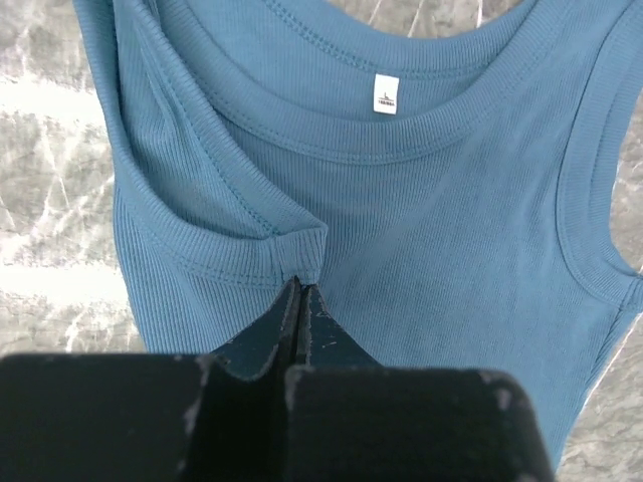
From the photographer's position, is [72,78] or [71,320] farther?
[71,320]

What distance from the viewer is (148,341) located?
177 mm

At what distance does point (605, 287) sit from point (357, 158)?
0.180 metres

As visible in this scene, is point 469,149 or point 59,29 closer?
point 59,29

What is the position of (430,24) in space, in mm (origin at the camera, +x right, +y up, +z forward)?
(50, 100, 177)

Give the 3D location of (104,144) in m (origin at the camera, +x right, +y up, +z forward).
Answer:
(-0.088, 0.041, 0.160)

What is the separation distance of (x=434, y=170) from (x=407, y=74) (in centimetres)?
4.6

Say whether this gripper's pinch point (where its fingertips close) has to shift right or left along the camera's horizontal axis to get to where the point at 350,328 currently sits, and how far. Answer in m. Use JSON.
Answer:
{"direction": "right", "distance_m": 0.021}

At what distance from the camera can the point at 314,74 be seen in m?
0.168

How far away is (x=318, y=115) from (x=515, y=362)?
0.604ft

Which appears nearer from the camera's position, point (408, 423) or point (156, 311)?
point (408, 423)

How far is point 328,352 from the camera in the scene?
0.268 feet

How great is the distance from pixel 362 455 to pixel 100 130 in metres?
0.171

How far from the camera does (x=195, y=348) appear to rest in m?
0.181

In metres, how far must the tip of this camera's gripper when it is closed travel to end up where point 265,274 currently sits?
0.030

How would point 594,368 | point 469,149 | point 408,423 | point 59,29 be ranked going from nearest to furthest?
1. point 408,423
2. point 59,29
3. point 469,149
4. point 594,368

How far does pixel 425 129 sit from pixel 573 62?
0.086 metres

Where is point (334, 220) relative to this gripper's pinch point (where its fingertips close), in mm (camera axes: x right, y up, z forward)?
(12, 28, 33)

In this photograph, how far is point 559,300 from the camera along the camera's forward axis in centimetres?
23.1

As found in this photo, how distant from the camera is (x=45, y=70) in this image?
0.150m

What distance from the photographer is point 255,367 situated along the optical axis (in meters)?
0.071

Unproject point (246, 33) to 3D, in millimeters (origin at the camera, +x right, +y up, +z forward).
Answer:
(-30, 85, 158)

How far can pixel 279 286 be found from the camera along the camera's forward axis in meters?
0.175

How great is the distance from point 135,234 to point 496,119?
0.581 feet

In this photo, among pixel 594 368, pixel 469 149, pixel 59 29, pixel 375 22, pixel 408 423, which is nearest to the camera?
pixel 408 423

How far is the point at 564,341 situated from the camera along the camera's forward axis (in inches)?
9.47

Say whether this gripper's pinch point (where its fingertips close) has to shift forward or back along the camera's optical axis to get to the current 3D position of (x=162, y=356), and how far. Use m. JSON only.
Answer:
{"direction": "back", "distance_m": 0.115}
